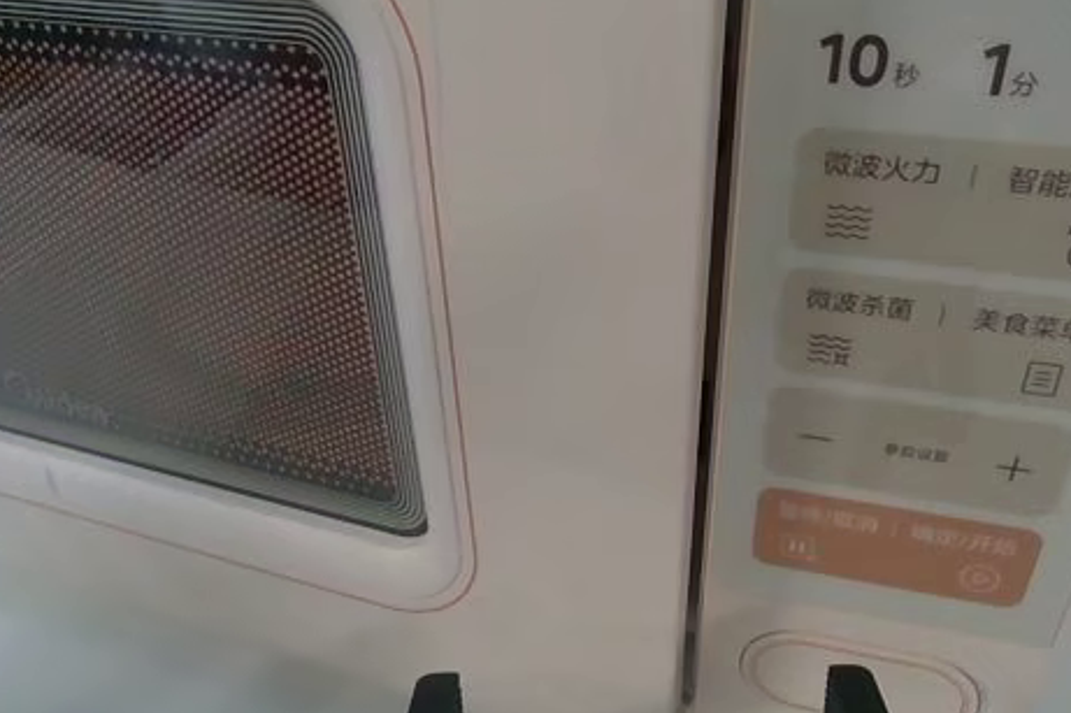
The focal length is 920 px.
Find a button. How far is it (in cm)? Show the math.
Pixel: (997, 207)
Endpoints: (975, 267), (985, 144)
Size in the image = sqrt((985 - 975)^2 + (267 - 144)^2) = 123 px
Actual size: about 2.1 cm
Distance from the camera = focal length * actual size / size in the image = 920 * 2.1 / 123 = 15.7 cm
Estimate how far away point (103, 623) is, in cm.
29.2
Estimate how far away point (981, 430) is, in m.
0.175
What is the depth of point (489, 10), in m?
0.129
